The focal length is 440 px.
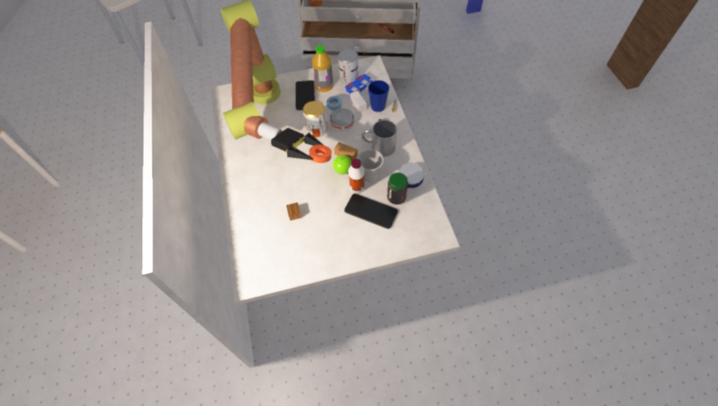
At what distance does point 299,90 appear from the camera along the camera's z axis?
166.5 cm

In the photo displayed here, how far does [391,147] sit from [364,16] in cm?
117.3

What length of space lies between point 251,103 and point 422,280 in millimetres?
1124

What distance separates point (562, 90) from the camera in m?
2.62

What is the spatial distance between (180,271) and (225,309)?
43.9cm

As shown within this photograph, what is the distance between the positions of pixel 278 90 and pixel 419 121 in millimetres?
1093

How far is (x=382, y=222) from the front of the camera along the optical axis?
4.442 feet

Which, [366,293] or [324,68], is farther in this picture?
[366,293]

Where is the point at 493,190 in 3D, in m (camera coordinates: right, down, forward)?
(0.690, -0.063, 2.253)

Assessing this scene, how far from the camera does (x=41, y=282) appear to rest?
2039 mm

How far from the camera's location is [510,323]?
1.89 meters

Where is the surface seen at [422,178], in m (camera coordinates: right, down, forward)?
(0.206, -0.078, 1.413)

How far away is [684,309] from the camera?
1907mm

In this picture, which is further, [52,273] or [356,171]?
[52,273]

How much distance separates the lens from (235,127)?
1309mm

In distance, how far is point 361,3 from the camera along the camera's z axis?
7.993 ft
